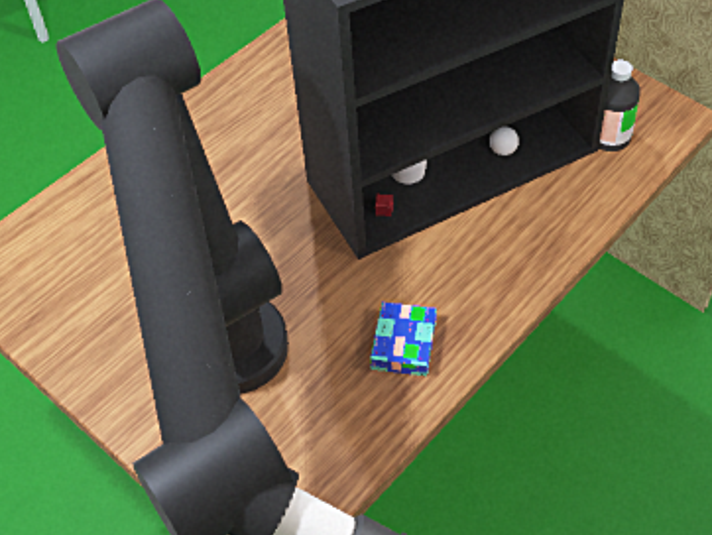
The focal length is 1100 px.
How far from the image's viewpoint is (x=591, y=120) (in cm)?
159.5

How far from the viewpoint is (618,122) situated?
158.9 centimetres

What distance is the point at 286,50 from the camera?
180.6 centimetres

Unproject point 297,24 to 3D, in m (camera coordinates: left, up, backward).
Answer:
(0.071, 0.298, -1.340)

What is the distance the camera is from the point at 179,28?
3.758 feet

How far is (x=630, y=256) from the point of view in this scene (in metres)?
2.42

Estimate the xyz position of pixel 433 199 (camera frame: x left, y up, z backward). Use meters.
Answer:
(-0.113, 0.098, -1.588)

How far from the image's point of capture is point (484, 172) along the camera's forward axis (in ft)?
5.29

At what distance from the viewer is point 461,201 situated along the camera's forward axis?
62.33 inches

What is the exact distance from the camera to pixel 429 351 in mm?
1434

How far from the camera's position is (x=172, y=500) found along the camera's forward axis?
3.343ft
